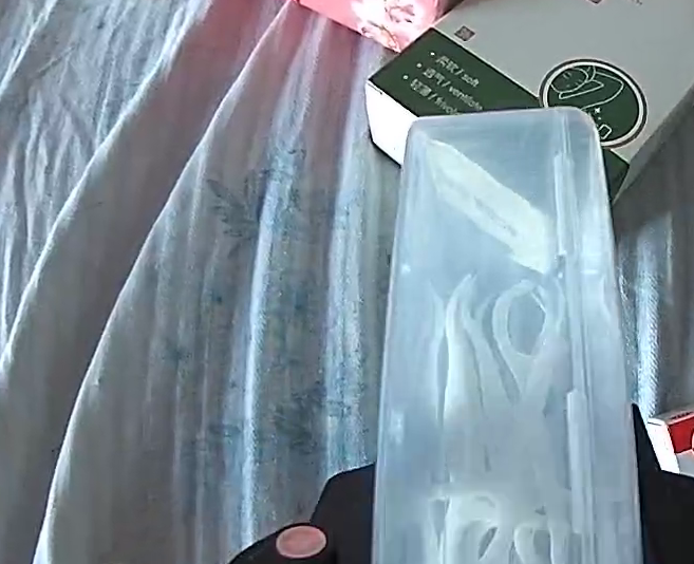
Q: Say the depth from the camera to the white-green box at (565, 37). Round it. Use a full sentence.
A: Relative to the camera, the white-green box at (565, 37) sits at a depth of 18cm.
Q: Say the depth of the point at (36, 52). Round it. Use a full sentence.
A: Relative to the camera, the point at (36, 52) sits at a depth of 26cm.
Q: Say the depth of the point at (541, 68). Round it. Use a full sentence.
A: Relative to the camera, the point at (541, 68) sits at a depth of 18cm.
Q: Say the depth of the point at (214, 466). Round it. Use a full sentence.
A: Relative to the camera, the point at (214, 466) sits at a depth of 19cm.
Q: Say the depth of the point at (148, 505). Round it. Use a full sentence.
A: Relative to the camera, the point at (148, 505) sits at a depth of 18cm.
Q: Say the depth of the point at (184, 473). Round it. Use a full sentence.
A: Relative to the camera, the point at (184, 473) sits at a depth of 19cm.
